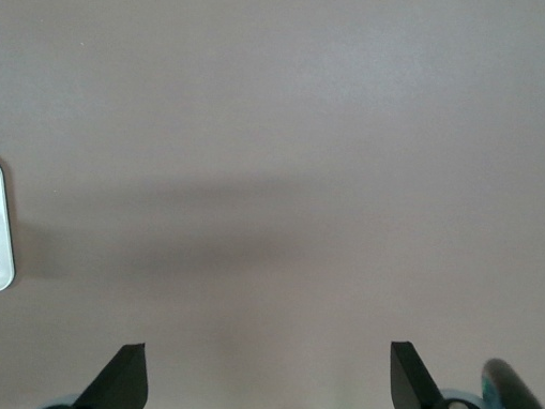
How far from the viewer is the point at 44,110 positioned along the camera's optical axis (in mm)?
629

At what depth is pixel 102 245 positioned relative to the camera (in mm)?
666

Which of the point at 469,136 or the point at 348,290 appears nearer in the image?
the point at 469,136

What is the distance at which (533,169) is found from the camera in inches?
23.01

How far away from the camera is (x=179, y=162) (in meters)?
0.627

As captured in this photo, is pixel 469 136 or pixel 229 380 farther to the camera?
pixel 229 380

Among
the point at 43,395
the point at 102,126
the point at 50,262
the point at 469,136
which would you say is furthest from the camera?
the point at 43,395

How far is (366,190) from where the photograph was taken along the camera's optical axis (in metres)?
0.612

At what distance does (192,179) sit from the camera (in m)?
0.631

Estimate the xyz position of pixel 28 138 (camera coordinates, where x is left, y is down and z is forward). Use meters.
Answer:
(0.367, -0.100, 0.640)

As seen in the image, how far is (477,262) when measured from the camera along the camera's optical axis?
2.034 feet

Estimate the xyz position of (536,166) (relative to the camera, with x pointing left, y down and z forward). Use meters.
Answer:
(-0.388, -0.056, 0.583)

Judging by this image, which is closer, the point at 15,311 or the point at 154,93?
the point at 154,93

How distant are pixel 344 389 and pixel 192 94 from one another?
1.730 ft

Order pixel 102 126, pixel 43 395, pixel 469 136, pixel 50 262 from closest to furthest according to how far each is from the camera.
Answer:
pixel 469 136 < pixel 102 126 < pixel 50 262 < pixel 43 395

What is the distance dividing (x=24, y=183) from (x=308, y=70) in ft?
1.533

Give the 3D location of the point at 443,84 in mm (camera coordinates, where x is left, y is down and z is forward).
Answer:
(-243, -171, 571)

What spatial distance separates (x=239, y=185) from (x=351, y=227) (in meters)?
0.181

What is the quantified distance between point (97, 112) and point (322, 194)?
1.161 ft

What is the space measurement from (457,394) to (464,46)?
1.726 ft

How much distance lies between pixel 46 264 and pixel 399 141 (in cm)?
58.4

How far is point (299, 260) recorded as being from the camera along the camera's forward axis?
643 mm

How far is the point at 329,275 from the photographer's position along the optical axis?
644 mm
